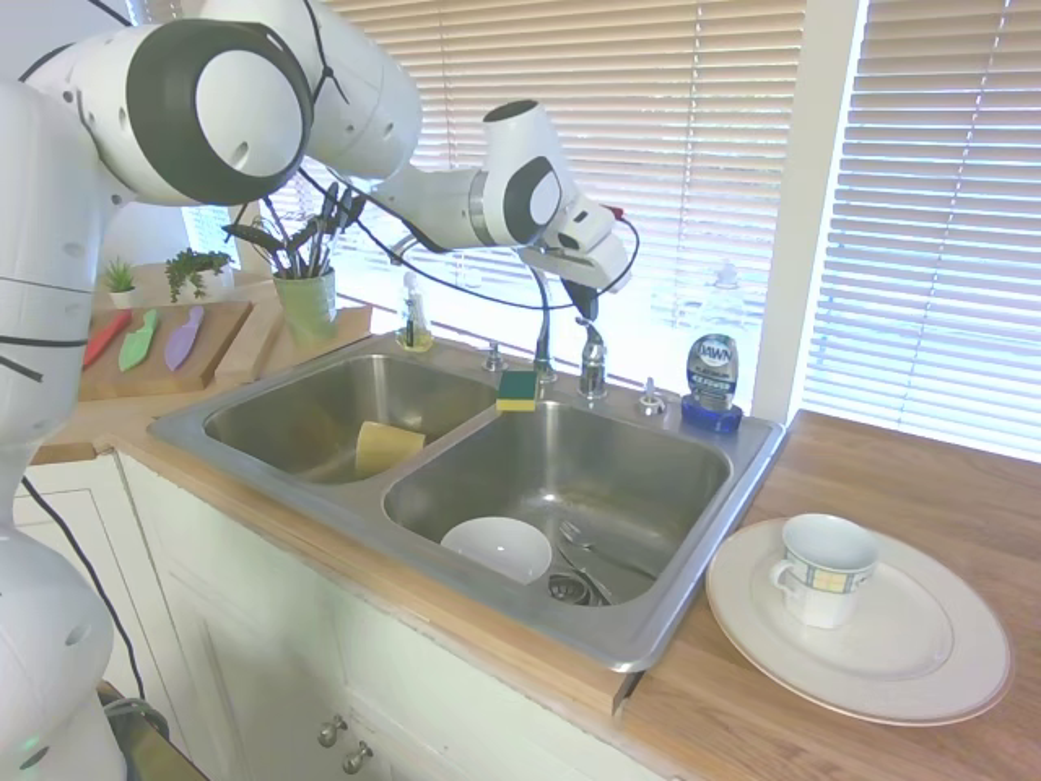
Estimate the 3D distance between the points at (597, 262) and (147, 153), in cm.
53.8
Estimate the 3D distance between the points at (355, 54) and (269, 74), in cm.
12.8
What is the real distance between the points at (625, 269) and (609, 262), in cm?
3.1
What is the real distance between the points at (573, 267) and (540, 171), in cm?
17.7
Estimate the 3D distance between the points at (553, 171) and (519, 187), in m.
0.06
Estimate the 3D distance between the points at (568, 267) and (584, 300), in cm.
6.8
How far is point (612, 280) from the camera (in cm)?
81.8
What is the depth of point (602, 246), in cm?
80.1
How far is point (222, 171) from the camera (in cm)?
36.2
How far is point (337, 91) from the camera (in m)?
0.47
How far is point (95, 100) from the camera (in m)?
0.36
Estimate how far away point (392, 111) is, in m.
0.51
